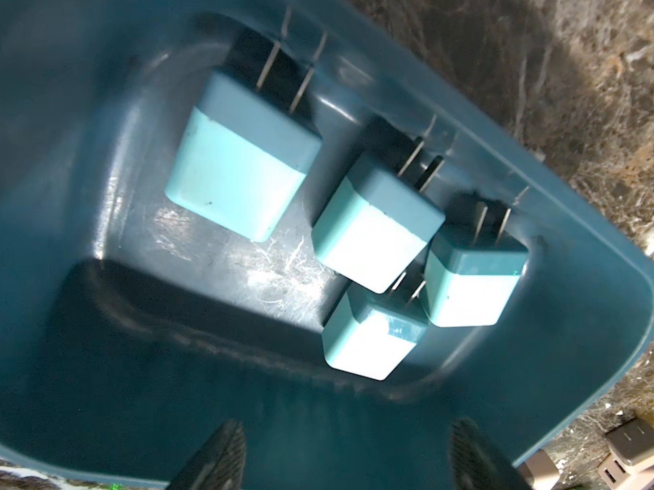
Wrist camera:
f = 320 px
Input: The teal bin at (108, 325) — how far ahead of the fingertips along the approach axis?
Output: 55 mm
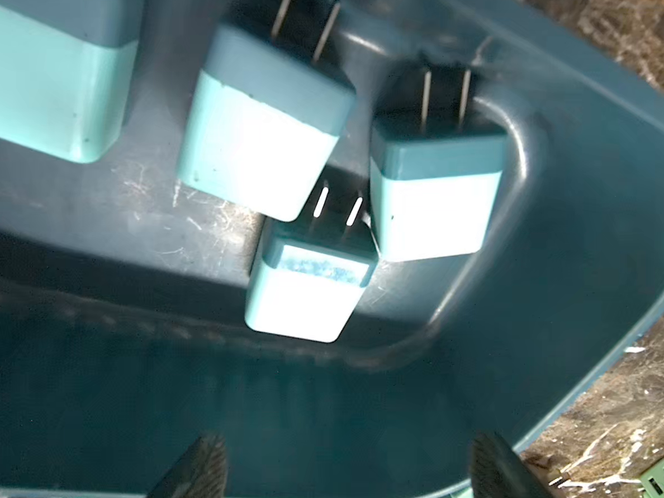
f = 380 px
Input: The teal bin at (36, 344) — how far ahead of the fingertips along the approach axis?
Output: 48 mm
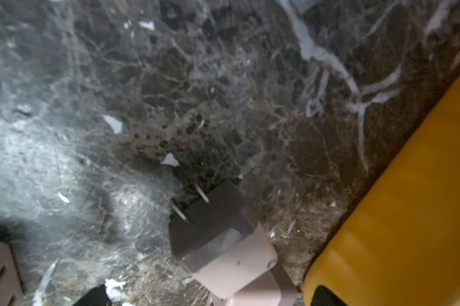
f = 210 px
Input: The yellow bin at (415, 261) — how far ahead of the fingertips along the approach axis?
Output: 12 mm
